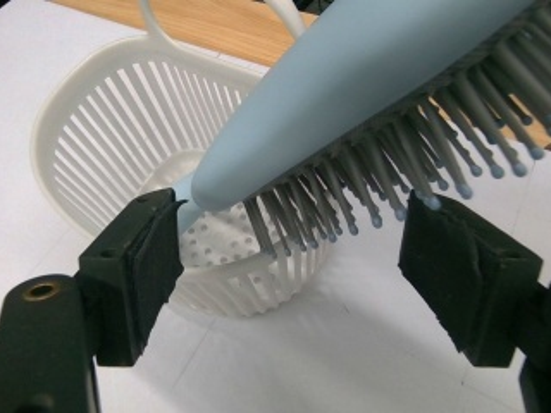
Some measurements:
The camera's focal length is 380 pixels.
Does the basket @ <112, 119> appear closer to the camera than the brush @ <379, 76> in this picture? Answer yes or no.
No

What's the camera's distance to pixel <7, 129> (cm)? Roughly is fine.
29 cm

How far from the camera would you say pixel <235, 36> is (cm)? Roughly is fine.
34 cm

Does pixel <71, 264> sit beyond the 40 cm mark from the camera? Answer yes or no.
No

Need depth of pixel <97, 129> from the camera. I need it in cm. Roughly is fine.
20 cm

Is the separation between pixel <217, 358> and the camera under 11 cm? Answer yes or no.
No

